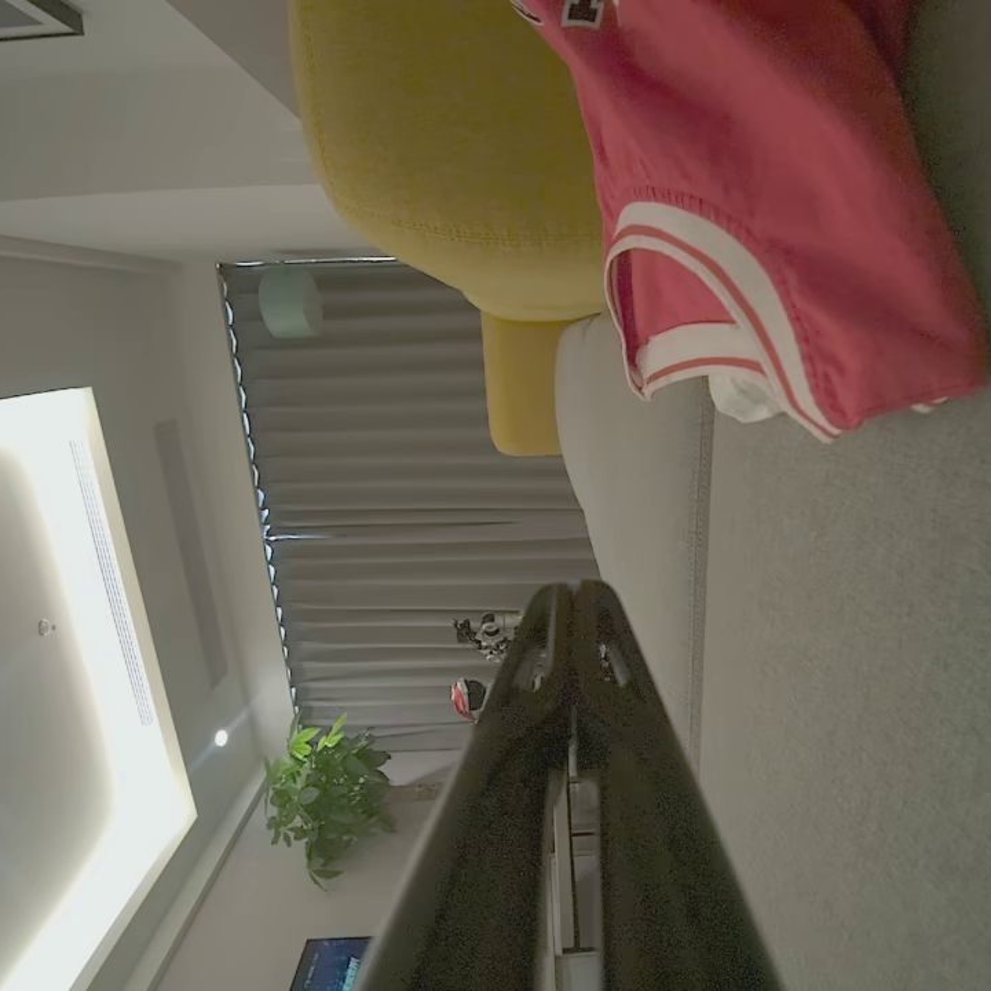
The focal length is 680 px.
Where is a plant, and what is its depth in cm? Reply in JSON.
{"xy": [325, 789], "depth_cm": 345.4}
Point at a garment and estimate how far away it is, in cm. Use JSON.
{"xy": [783, 273], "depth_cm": 19.5}
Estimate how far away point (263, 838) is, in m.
3.708
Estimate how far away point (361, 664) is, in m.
4.285
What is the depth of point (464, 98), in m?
0.493
